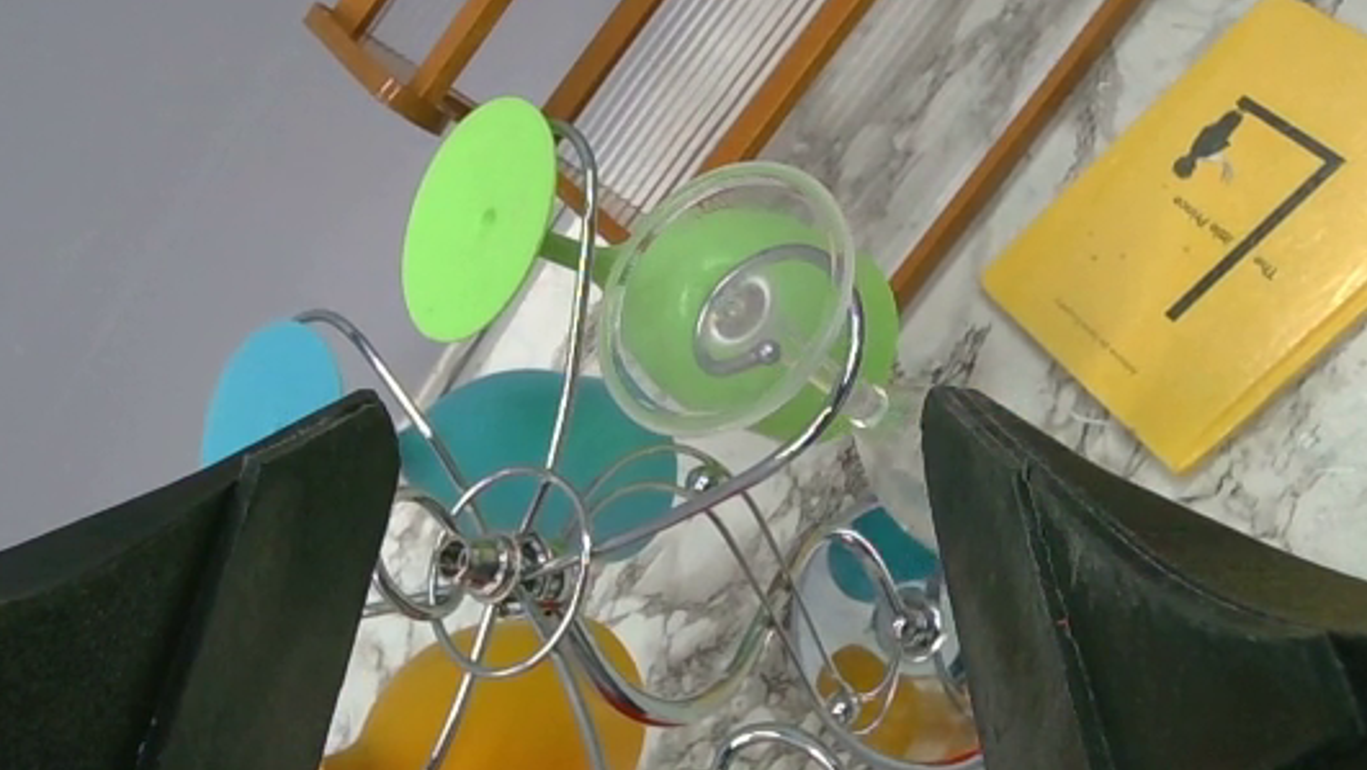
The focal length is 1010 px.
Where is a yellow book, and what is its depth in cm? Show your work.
Position in the image: (1306, 166)
Edges: (1154, 106), (1360, 315)
Size in the image = sqrt((1360 - 1154)**2 + (315 - 106)**2) = 293 px
True size ~ 14.6 cm
Distance = focal length * true size / size in the image = 1010 * 14.6 / 293 = 50.3 cm
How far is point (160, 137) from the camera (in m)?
0.592
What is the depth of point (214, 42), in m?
0.588
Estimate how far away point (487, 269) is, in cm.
29.0
